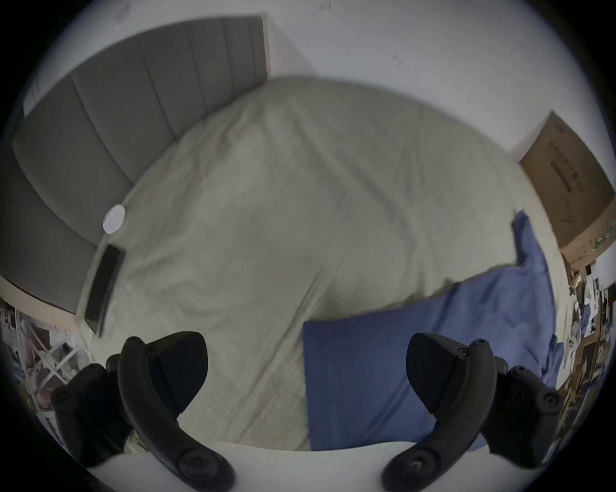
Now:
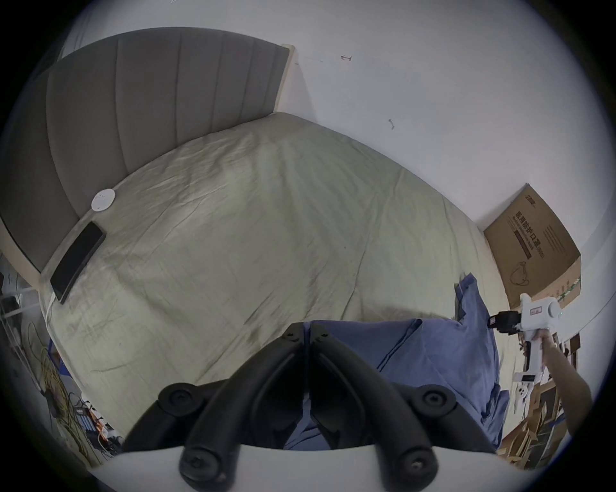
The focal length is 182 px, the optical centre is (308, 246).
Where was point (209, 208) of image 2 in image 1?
[226, 187]
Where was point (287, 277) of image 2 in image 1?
[336, 242]
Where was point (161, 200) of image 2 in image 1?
[173, 196]
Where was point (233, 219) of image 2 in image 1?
[256, 190]
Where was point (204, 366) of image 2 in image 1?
[257, 370]
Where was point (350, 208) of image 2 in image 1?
[385, 150]
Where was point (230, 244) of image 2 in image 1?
[260, 219]
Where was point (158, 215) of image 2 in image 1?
[172, 213]
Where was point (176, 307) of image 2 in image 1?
[213, 308]
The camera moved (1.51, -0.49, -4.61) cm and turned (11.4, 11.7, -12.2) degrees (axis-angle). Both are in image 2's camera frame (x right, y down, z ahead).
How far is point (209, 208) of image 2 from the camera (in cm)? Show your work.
In image 1: (226, 187)
Lens distortion: too large to triangulate
Depth by eye ≈ 28.4 cm
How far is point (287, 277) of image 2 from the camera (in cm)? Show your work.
In image 1: (336, 242)
Lens distortion: small
With the camera's turn undone = (336, 242) rotated by (-11.4, -11.7, 12.2) degrees = (295, 280)
Disparity in x = 295 − 287 = 8 px, too small to triangulate
Depth by eye ≈ 25.6 cm
